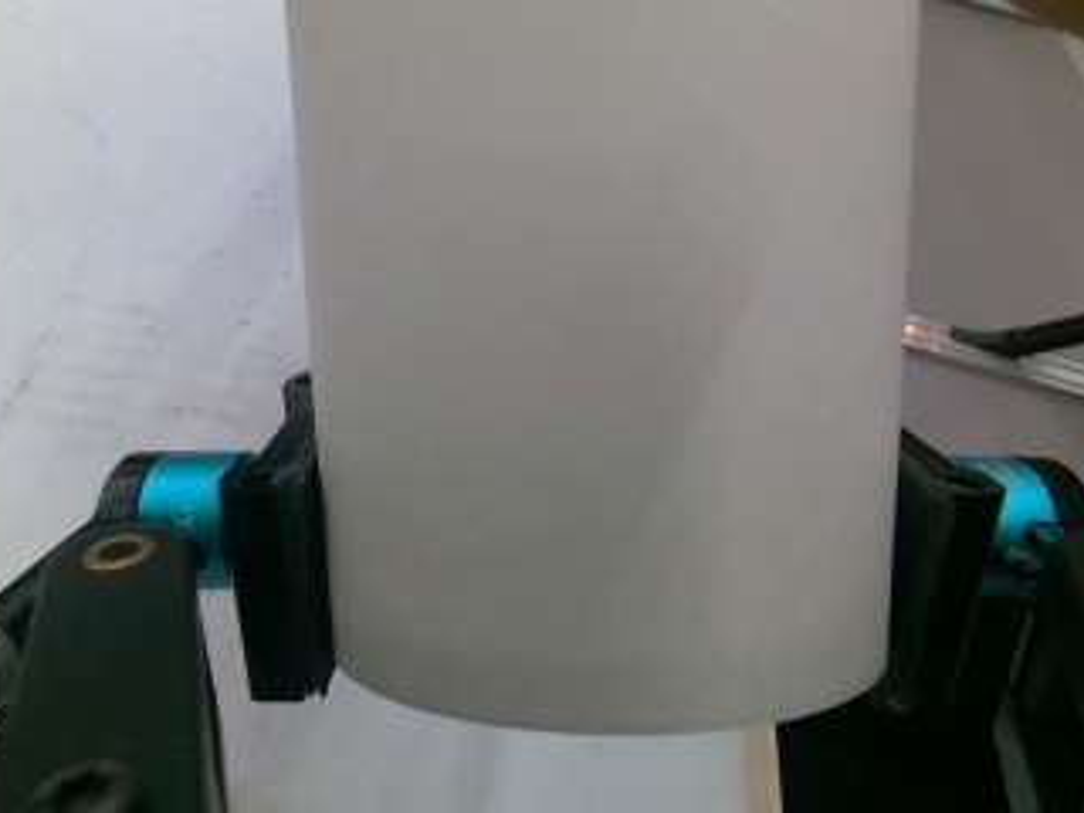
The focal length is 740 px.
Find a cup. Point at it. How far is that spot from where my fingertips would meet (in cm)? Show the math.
Where the fingertips would meet: pixel (570, 454), depth ≈ 11.4 cm
Cup: pixel (604, 340), depth ≈ 6.5 cm
Forward = object depth - fingertip depth = 6.5 - 11.4 = -4.9 cm
Right of the fingertips ≈ -0.1 cm
Down from the fingertips ≈ -1.3 cm
Distance = √(forward² + right² + down²) = √((-4.9)² + (-0.1)² + (-1.3)²) = 5.1 cm
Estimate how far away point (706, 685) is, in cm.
6.9
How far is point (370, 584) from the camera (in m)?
0.077
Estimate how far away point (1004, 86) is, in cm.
194.6
